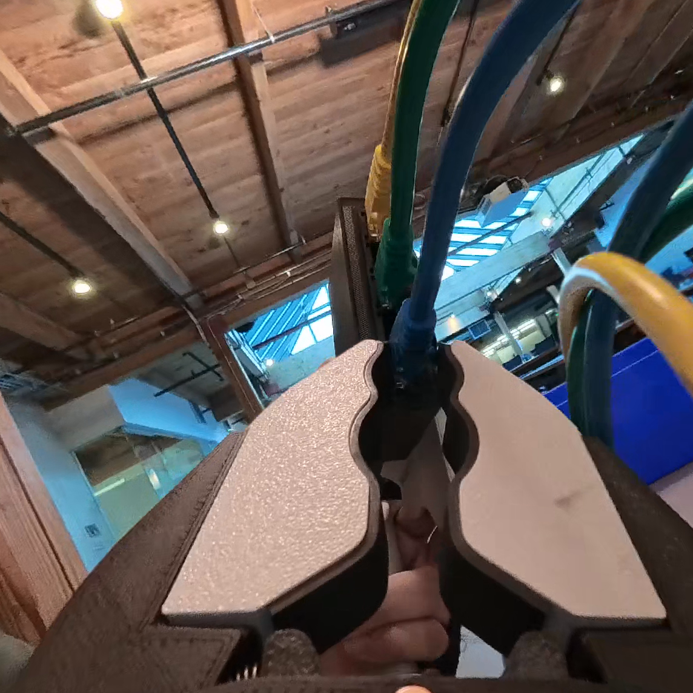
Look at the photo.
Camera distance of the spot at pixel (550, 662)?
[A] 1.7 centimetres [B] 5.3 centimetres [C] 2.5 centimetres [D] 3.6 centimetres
[B]
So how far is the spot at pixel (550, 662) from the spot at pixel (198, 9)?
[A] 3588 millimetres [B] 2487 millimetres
[A]
